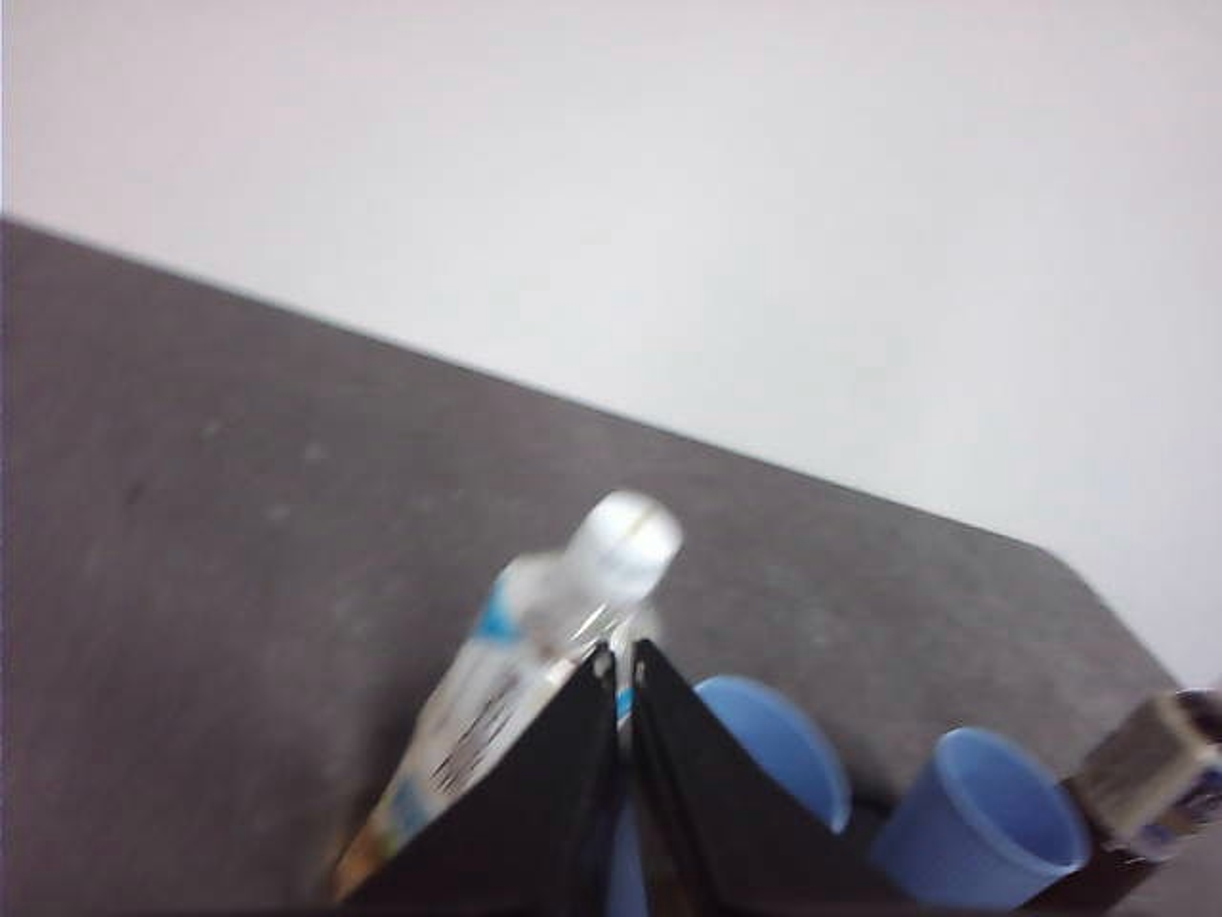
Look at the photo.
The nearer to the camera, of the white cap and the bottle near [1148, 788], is the white cap.
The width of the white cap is 30 mm.
